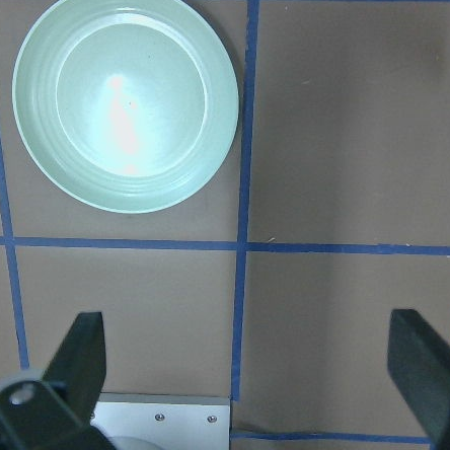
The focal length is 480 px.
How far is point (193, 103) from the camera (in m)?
0.429
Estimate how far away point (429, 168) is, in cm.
45.2
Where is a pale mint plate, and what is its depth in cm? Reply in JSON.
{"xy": [126, 84], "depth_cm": 42.7}
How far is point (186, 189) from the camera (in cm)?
44.1
